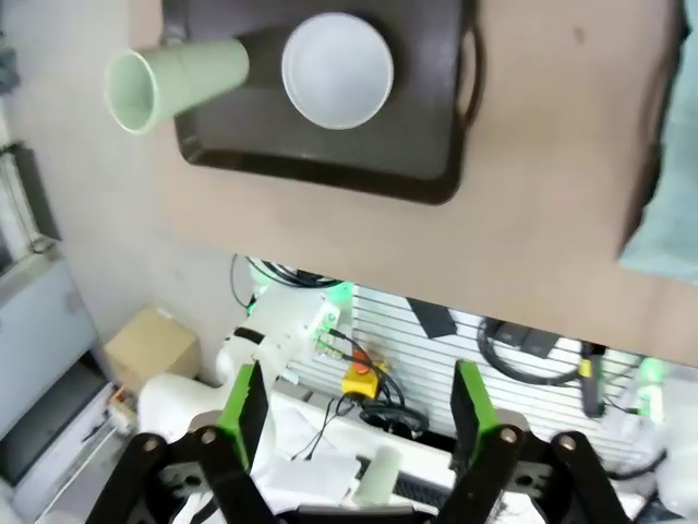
* **d(the grey-green mat at [665, 218], the dark tray at [326, 163]):** 15.5 inches
* **the surface at [314, 369] distance to camera:** 37.6 inches
* **the pale green cup at [173, 79] camera range:** 12.5 inches
* **the grey-green mat at [665, 218] vs the surface at [12, 324] nearer:** the grey-green mat at [665, 218]
* **sensor-to-white bowl at [337, 70] distance:** 15.1 inches
* **estimated depth of the dark tray at [326, 163]:** 18.4 inches
* **the surface at [615, 44] depth estimate:** 10.6 inches
* **depth gap the surface at [155, 361] vs the surface at [307, 476]:** 62.5 inches
